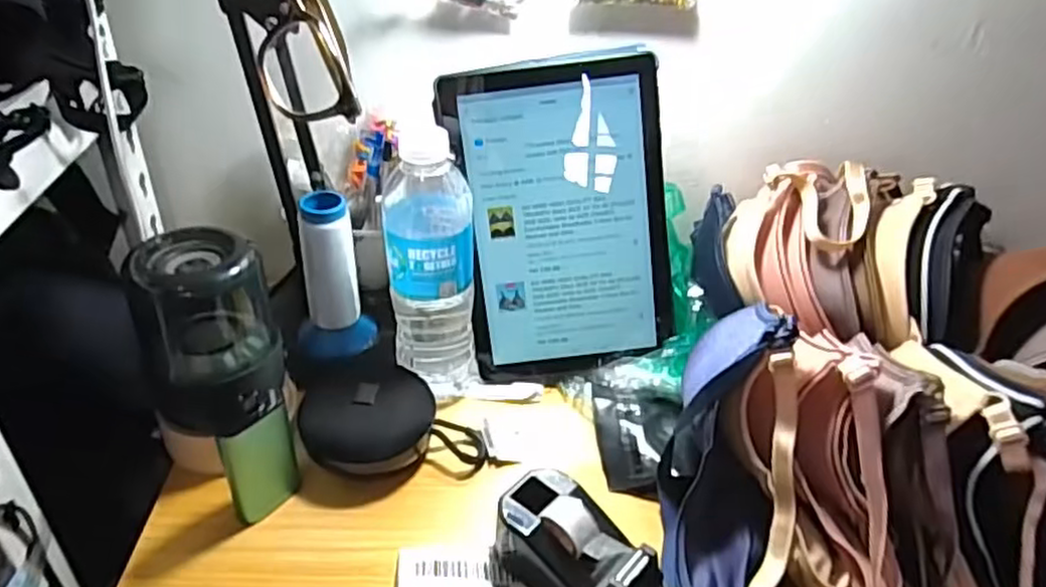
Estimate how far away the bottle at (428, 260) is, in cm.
51.7
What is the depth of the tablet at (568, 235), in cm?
54.2
